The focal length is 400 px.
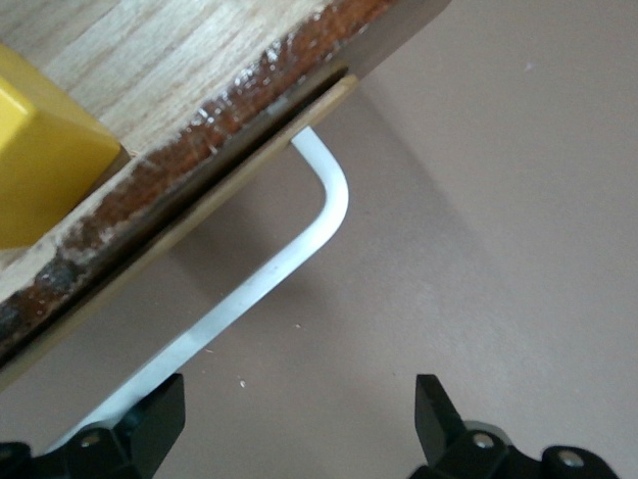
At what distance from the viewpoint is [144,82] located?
21.2 cm

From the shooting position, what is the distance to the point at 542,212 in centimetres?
27.7

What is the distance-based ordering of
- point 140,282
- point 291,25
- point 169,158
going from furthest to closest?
point 140,282 > point 291,25 > point 169,158

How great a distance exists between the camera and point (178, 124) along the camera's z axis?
0.097 metres

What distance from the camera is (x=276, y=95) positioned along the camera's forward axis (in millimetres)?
99

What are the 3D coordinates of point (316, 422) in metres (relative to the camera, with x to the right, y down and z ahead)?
(-0.001, 0.128, 0.275)

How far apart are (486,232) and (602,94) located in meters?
0.127

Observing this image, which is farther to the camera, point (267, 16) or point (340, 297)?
point (340, 297)

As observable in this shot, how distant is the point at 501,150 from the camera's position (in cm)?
27.3

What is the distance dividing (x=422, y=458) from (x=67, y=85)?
325 millimetres

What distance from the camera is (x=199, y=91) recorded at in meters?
0.212

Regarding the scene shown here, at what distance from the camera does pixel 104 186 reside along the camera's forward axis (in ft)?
0.329

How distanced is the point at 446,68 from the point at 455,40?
2.0 centimetres

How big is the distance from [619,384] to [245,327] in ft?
0.907

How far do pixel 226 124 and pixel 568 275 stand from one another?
0.909 ft

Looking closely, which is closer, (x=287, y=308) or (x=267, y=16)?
(x=267, y=16)

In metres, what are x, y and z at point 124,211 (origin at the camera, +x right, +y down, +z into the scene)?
(-0.049, -0.007, 0.100)

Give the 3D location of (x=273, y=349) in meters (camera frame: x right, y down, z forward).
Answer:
(-0.032, 0.076, 0.271)

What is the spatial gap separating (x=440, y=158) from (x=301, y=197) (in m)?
0.099

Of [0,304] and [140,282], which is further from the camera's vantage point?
[140,282]

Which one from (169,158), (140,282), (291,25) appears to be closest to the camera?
(169,158)

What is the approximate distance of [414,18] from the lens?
0.151 meters

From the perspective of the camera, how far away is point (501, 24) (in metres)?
0.268
